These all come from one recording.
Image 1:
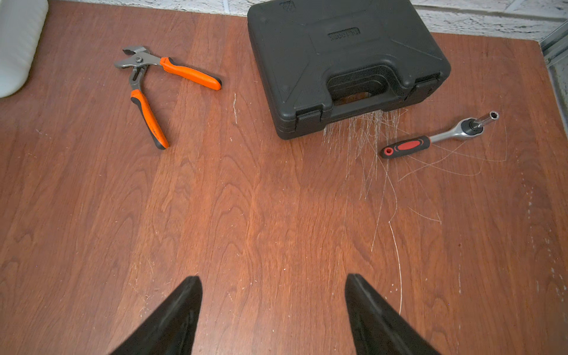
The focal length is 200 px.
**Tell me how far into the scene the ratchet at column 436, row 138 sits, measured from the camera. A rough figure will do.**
29 cm.

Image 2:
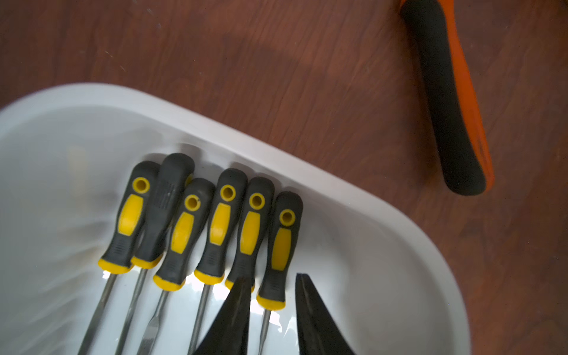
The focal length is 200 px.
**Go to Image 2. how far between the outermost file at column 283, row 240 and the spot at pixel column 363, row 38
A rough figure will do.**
12 cm.

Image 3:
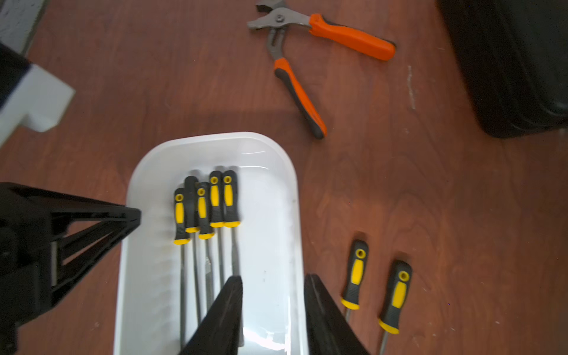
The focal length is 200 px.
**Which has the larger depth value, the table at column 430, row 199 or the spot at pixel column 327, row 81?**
The spot at pixel column 327, row 81.

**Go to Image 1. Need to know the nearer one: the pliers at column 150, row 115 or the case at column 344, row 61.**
The case.

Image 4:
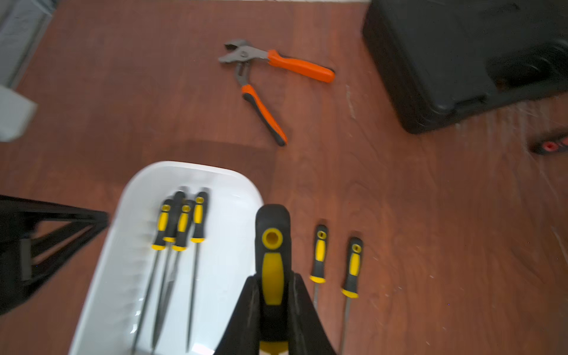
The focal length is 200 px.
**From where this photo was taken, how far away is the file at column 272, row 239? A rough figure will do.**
9 cm.

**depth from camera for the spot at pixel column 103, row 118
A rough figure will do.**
33 cm.

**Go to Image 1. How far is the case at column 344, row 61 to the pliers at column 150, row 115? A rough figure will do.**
28 cm.

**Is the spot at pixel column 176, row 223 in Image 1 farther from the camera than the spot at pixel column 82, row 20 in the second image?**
Yes.

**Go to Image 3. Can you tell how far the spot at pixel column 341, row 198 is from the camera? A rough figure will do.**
22 cm.

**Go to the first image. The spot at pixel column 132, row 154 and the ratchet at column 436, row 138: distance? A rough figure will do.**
45 cm.

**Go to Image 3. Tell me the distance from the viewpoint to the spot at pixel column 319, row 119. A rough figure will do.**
22 cm.

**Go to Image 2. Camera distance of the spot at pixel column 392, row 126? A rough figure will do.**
12 cm.

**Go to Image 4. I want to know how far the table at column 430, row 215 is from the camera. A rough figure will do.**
25 cm.

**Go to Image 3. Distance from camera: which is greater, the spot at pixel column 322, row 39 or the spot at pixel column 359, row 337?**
The spot at pixel column 322, row 39.

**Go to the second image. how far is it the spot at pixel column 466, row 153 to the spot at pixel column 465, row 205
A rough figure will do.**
4 cm.

